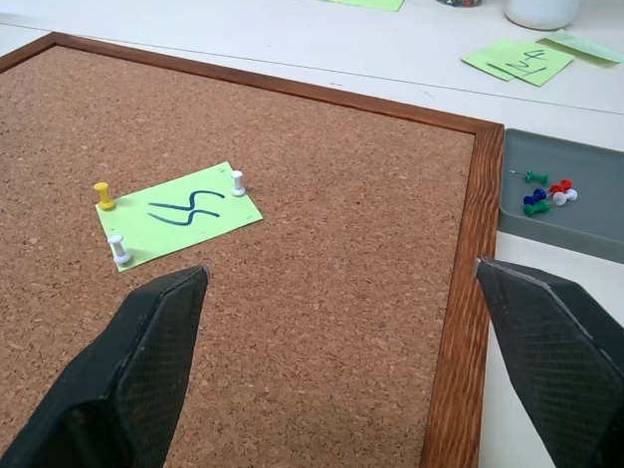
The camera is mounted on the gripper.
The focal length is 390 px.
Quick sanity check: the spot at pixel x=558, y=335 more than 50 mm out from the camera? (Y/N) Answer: Y
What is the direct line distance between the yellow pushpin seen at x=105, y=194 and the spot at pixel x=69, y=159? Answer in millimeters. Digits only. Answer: 55
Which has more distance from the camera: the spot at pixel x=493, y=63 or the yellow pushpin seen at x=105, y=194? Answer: spot at pixel x=493, y=63
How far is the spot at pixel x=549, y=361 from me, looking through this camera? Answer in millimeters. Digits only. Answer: 73
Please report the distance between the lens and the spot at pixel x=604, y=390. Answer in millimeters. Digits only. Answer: 60
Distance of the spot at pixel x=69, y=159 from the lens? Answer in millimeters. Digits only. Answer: 233
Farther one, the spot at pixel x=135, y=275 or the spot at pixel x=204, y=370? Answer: spot at pixel x=135, y=275
